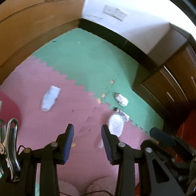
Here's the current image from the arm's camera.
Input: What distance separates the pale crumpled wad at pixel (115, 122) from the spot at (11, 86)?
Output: 23.9 inches
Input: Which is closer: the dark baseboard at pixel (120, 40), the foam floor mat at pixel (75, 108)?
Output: the foam floor mat
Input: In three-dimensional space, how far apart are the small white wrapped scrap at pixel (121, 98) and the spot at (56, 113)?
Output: 13.3 inches
